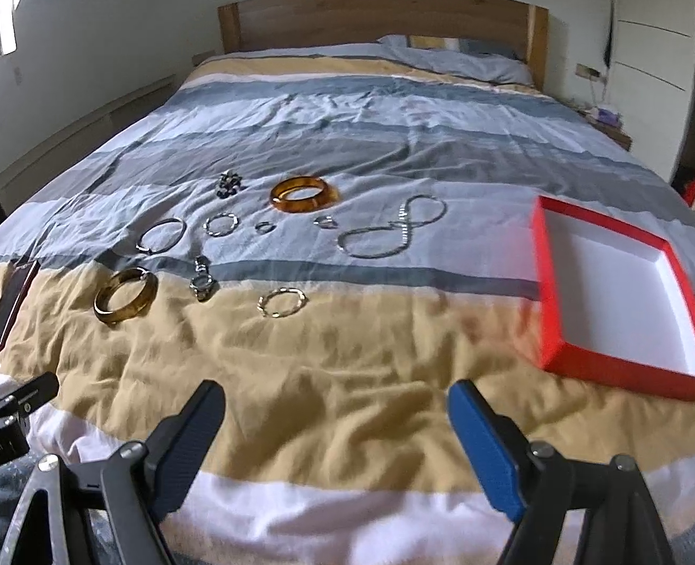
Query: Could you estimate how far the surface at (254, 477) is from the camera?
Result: 16.3 cm from the camera.
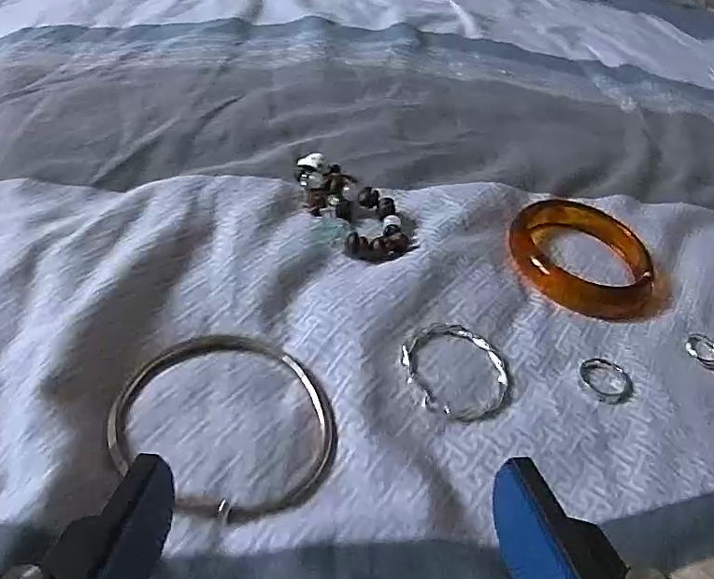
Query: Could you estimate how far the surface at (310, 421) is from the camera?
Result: 17.8 cm from the camera.
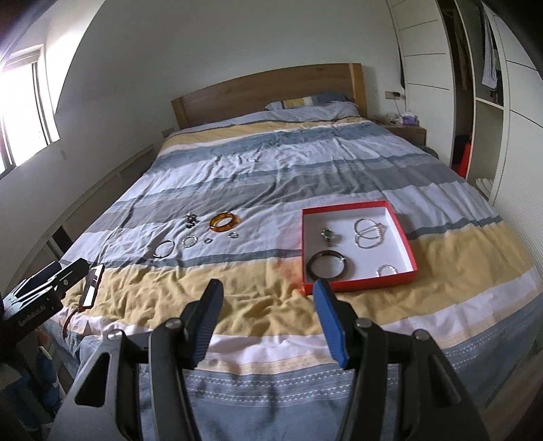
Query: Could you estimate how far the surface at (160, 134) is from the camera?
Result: 191.8 cm from the camera.
